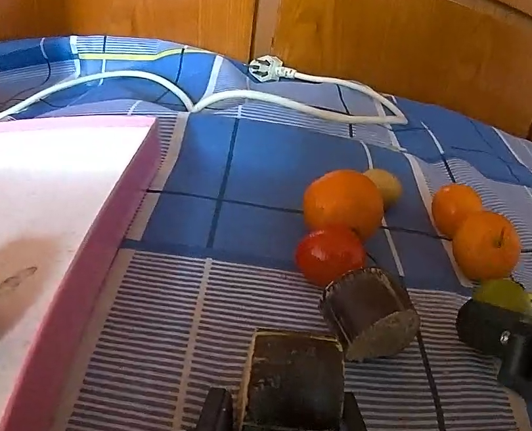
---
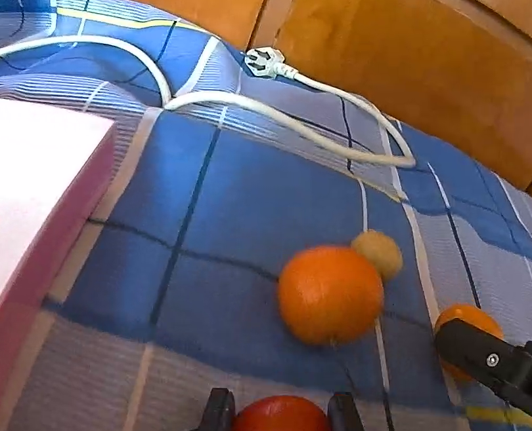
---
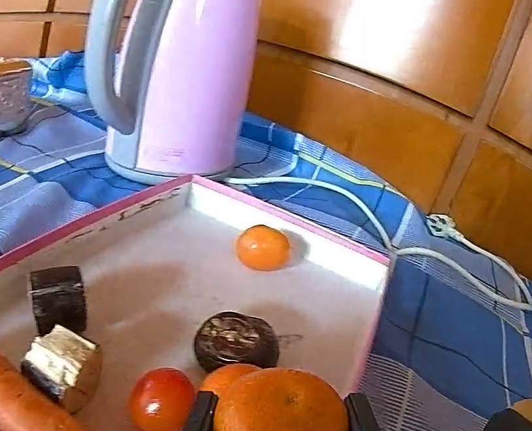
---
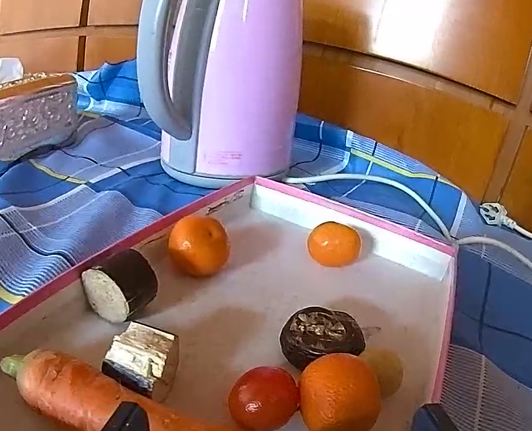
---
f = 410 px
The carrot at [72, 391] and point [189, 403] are 5.7 cm apart.
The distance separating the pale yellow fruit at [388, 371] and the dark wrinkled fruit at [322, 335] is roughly 3.7 cm.
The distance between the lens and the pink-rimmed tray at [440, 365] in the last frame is 17.4 cm.
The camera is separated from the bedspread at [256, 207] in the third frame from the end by 20.1 cm.
